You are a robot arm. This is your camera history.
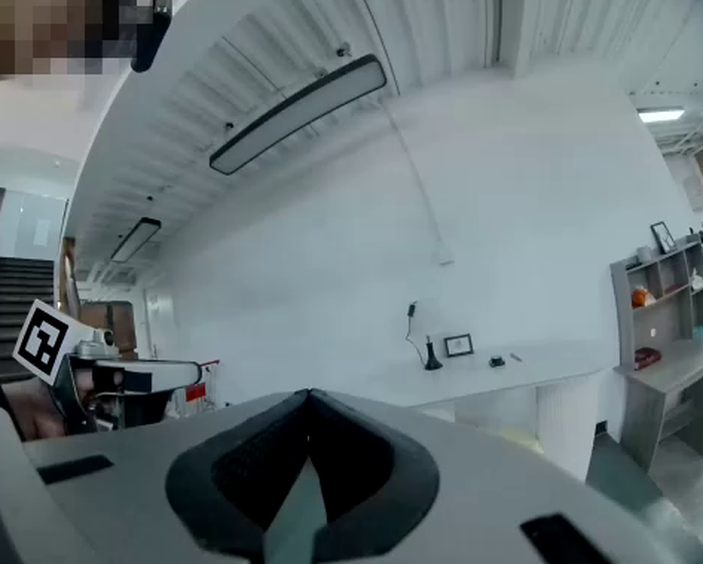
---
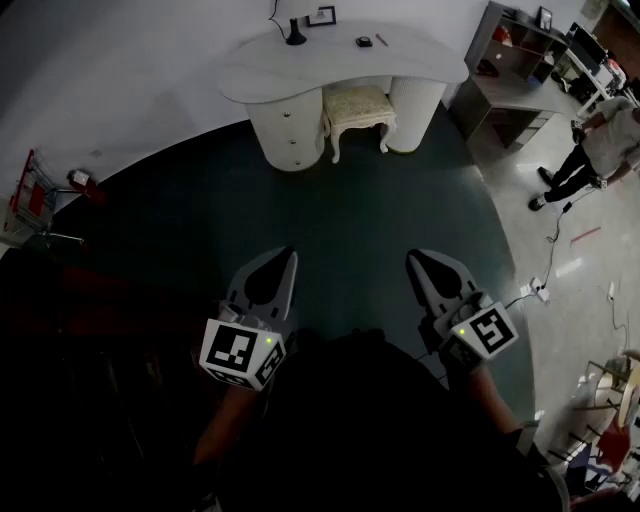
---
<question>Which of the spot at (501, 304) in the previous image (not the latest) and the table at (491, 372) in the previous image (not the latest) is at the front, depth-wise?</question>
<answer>table at (491, 372) in the previous image (not the latest)</answer>
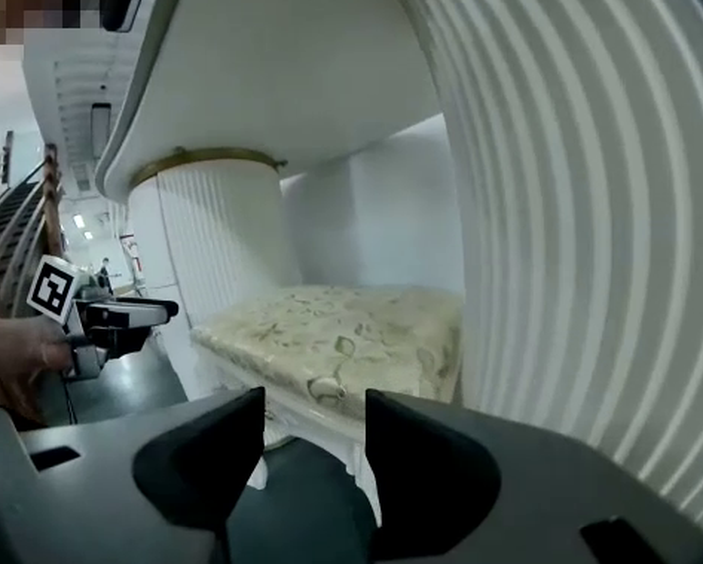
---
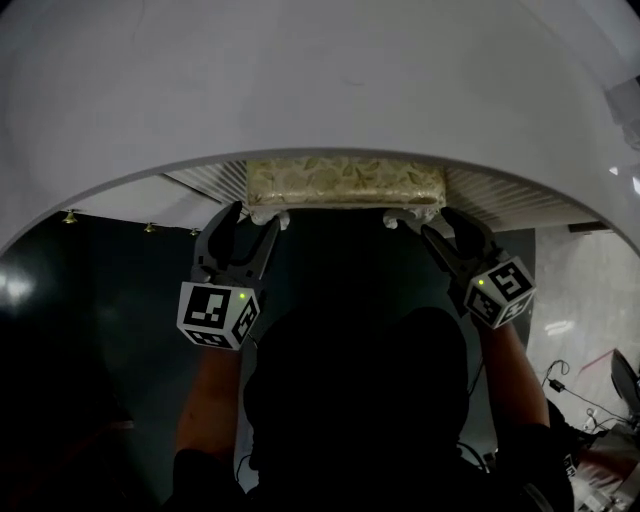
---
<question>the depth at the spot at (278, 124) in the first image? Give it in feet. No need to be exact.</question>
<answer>3</answer>
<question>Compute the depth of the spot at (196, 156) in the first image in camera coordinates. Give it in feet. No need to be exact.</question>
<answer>5</answer>
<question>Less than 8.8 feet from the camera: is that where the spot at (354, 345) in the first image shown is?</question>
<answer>yes</answer>
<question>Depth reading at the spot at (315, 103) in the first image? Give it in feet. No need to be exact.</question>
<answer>3</answer>
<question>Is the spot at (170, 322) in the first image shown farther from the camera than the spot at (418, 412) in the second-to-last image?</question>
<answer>yes</answer>
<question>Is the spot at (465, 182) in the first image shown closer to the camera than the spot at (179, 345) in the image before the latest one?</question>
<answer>no</answer>
